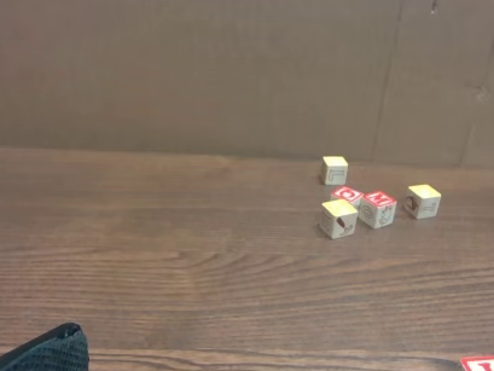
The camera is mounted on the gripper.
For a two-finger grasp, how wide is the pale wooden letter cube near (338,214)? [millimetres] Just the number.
37

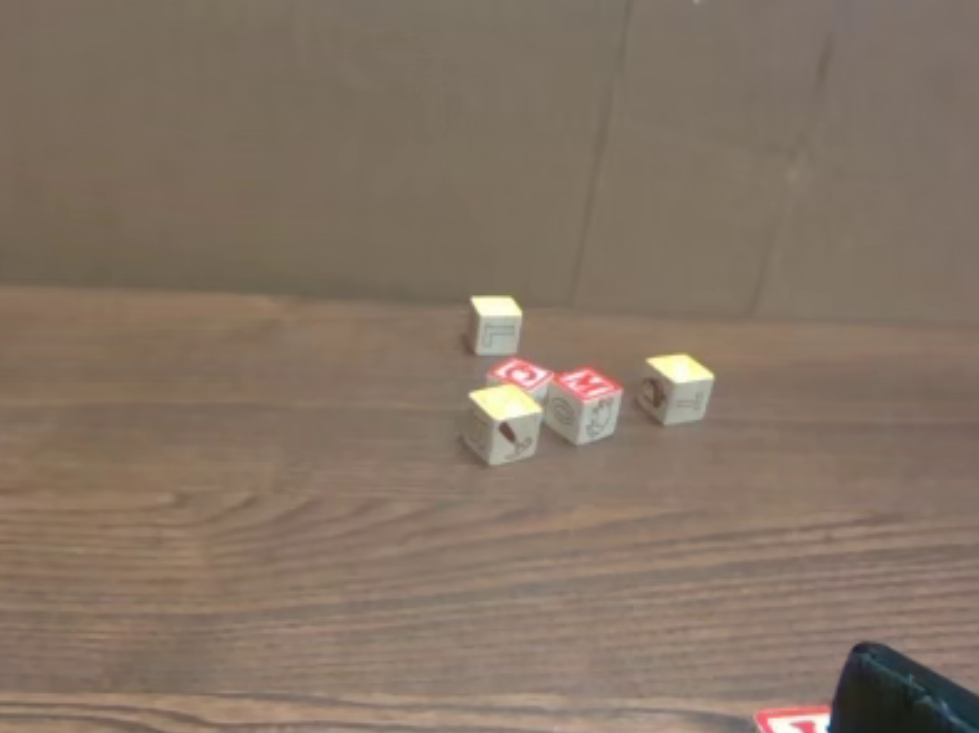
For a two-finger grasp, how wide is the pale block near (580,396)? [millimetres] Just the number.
40

